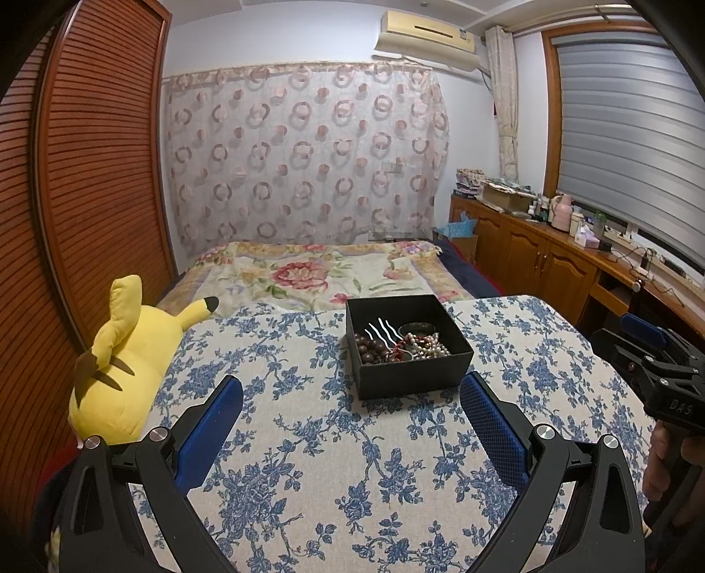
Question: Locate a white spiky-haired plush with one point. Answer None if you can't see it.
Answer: None

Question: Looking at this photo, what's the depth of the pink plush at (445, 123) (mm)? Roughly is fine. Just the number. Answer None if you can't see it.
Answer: None

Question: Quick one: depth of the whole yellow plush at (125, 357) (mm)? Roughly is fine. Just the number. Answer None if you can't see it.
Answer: 420

